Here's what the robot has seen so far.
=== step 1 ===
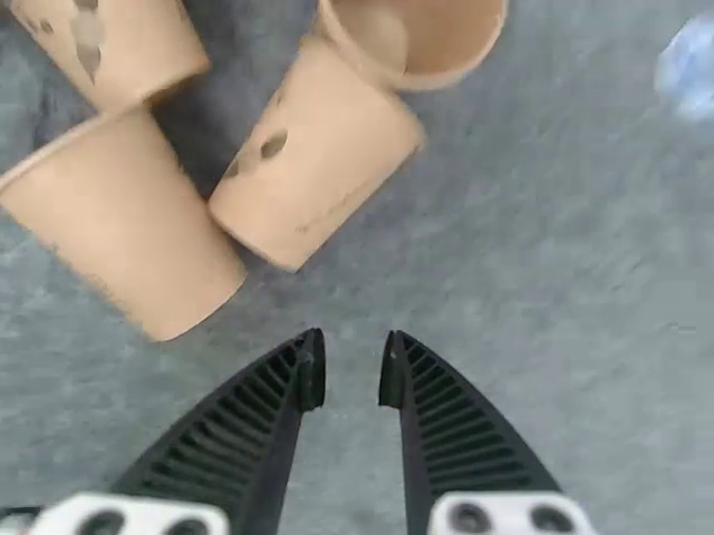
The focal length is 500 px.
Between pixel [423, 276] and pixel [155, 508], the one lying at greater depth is pixel [423, 276].
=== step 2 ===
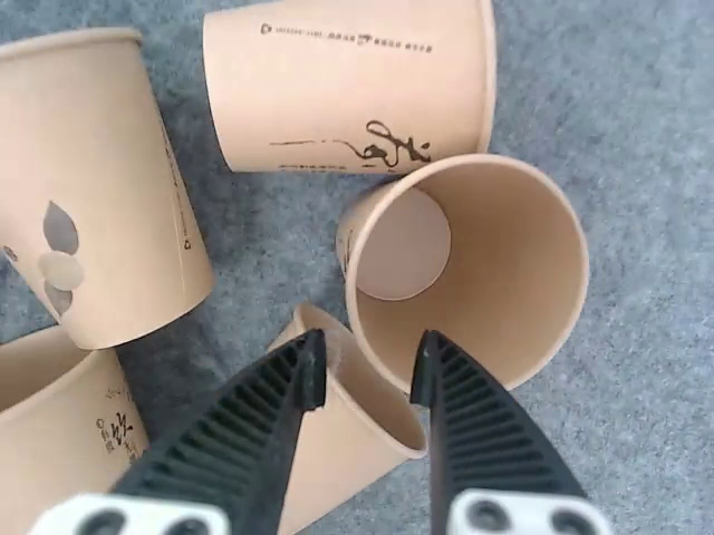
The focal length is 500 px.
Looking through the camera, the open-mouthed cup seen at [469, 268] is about 0.217 metres away.
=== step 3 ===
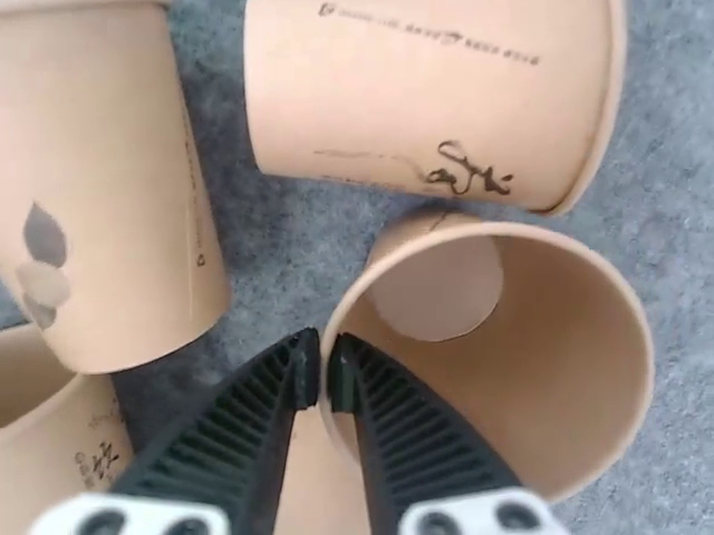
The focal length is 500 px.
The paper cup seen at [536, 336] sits 0.166 metres from the camera.
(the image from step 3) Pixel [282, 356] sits 0.121 metres from the camera.
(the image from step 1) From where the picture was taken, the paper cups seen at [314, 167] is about 0.215 metres away.
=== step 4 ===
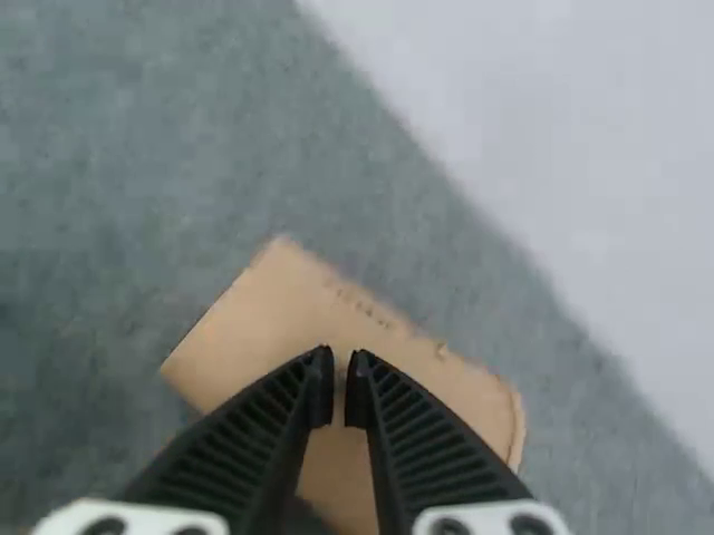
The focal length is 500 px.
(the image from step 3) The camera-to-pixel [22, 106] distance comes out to 0.102 metres.
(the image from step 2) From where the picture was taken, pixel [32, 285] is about 0.157 metres away.
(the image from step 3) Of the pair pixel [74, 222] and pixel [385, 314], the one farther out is pixel [385, 314].
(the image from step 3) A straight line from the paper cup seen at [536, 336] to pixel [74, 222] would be 0.137 metres long.
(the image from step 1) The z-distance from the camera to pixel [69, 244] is 0.194 metres.
